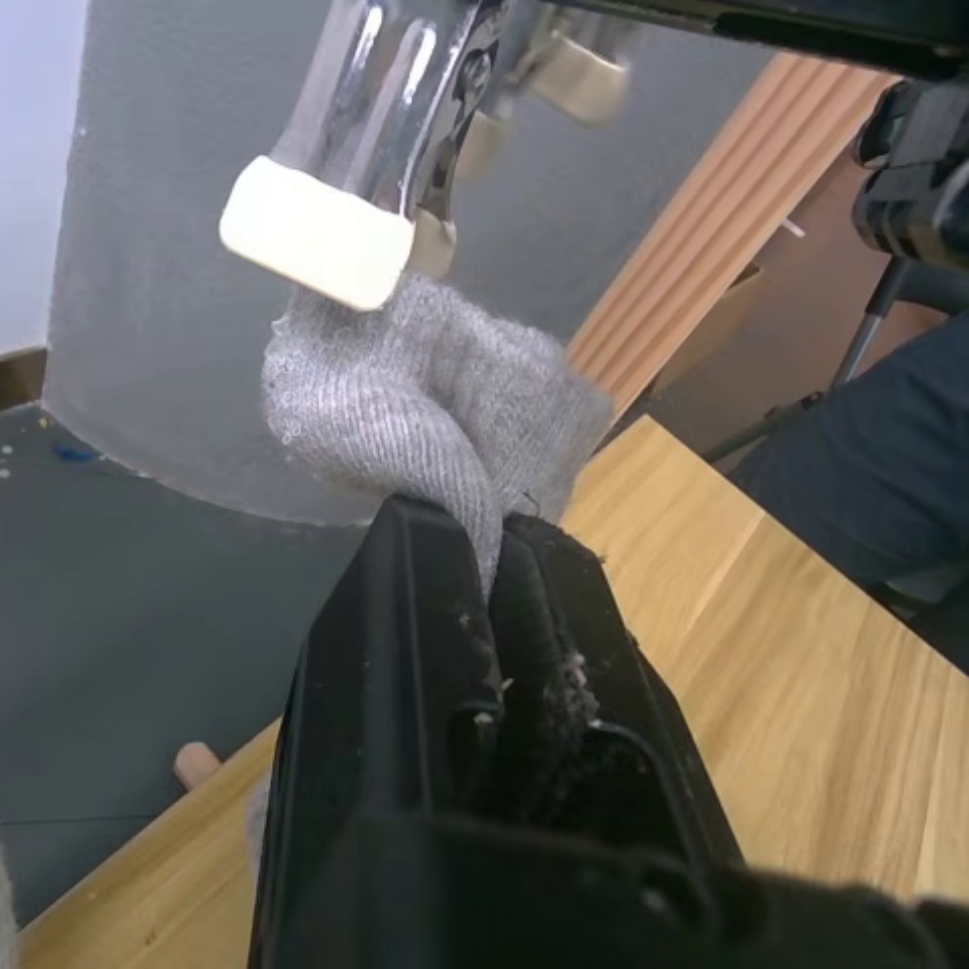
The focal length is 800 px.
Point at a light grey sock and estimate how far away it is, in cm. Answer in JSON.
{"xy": [431, 414], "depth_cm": 9.1}
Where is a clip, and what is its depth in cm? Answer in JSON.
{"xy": [348, 152], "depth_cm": 9.1}
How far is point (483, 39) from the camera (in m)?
0.096
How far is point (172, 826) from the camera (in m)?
0.178
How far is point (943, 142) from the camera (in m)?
0.089
